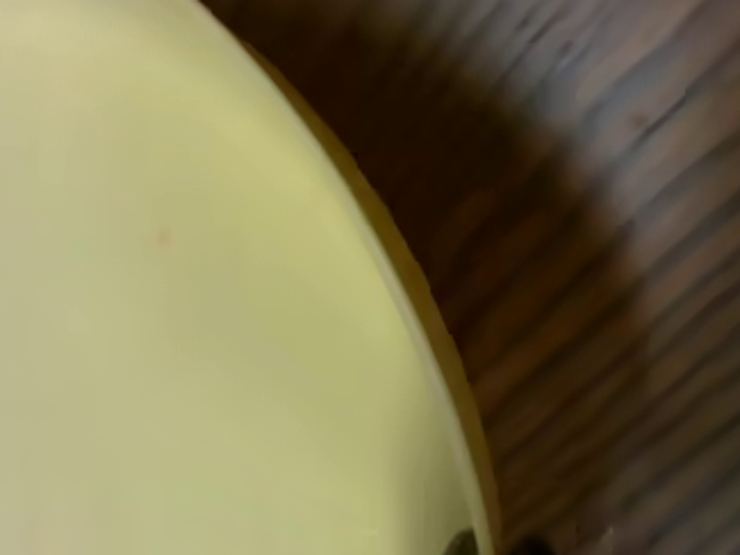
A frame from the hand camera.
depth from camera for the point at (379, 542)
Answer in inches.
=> Maybe 4 in.
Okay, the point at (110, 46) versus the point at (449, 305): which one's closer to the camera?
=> It looks like the point at (110, 46) is nearer.
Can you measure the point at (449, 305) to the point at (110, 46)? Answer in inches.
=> Roughly 3 in.
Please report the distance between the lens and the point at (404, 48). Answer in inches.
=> It's about 5 in away.
